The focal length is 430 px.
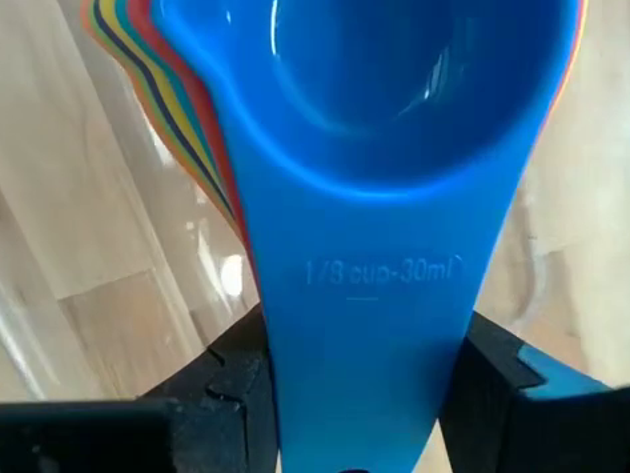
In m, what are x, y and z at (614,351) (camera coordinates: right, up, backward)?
(0.144, -0.055, -0.207)

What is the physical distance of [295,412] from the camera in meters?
0.084

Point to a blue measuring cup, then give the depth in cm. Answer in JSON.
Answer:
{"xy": [384, 76], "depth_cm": 6.5}

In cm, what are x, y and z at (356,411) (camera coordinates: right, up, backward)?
(0.8, -3.5, -8.5)

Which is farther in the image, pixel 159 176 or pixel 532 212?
pixel 532 212

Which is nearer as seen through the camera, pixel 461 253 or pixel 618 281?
pixel 461 253

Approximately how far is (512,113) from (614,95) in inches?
6.07

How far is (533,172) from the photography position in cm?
18.1

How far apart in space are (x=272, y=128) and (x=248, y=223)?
1.5 centimetres

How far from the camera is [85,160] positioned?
15.8cm

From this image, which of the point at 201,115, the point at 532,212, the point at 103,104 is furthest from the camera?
the point at 532,212

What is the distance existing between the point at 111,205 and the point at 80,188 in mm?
12

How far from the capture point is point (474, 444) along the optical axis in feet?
0.231

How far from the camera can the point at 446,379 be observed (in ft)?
0.262

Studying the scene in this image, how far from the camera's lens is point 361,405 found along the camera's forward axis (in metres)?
0.085

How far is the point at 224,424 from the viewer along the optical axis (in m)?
0.050

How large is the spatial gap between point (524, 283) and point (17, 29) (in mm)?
221

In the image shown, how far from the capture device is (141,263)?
16.9 centimetres
